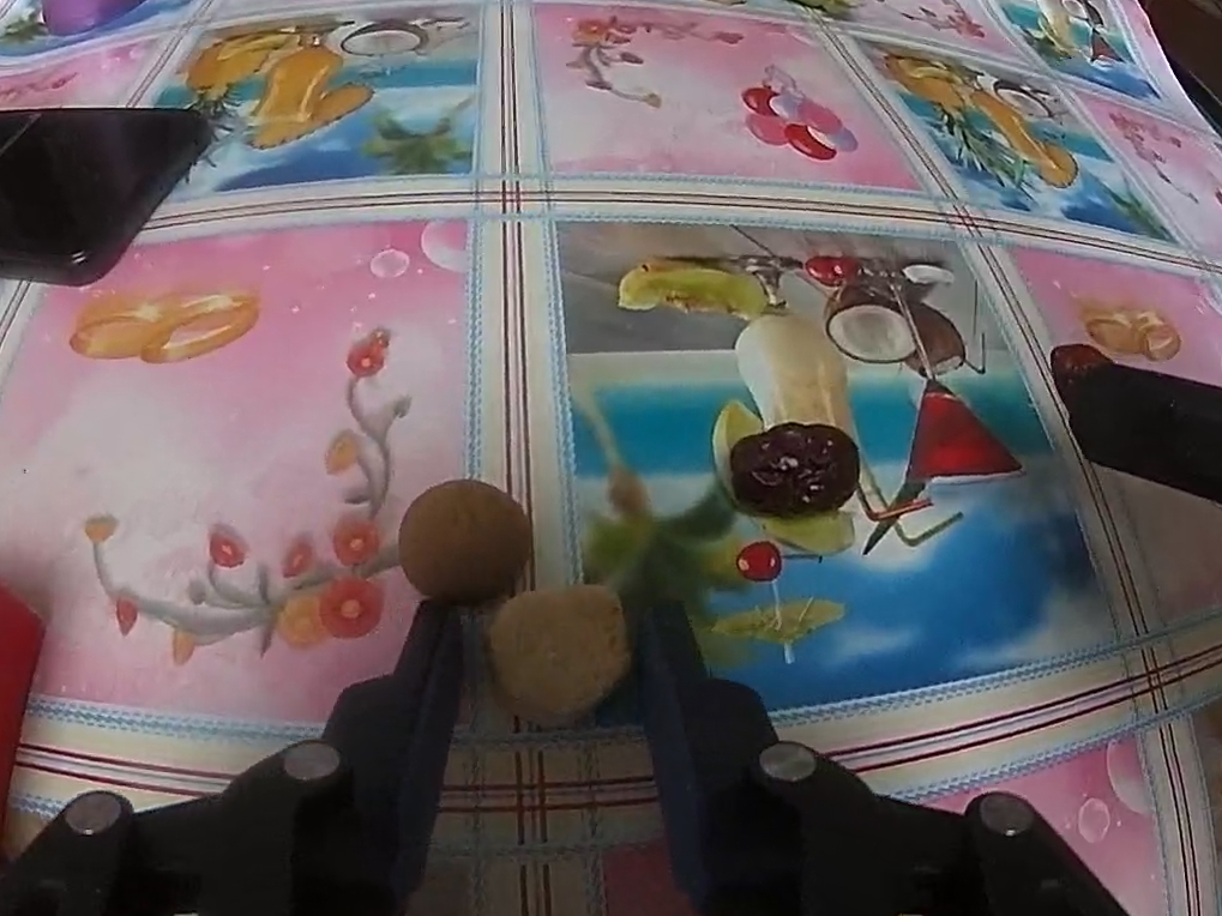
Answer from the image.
What width must the gripper clear to close on the tan round fruit seen at [561, 654]?
=> Probably around 0.023 m.
checking depth order, the counter seen at [715, 108] or the tan round fruit seen at [561, 654] nearer the camera?
=> The closer one is the tan round fruit.
